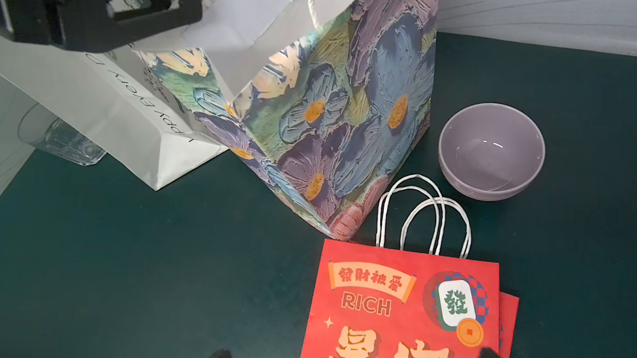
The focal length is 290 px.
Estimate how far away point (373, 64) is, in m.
0.241
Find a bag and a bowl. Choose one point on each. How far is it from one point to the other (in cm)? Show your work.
Bag: at (325, 120), depth ≈ 23.1 cm
Bowl: at (491, 145), depth ≈ 39.3 cm
Offset in the image plane ≈ 20.8 cm
Depth offset = 39.3 - 23.1 = 16.2 cm
Straight-line distance = √(offset in the image plane² + depth offset²) = √(20.8² + 16.2²) = 26.4 cm
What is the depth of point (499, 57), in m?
0.468
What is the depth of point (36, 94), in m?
0.322
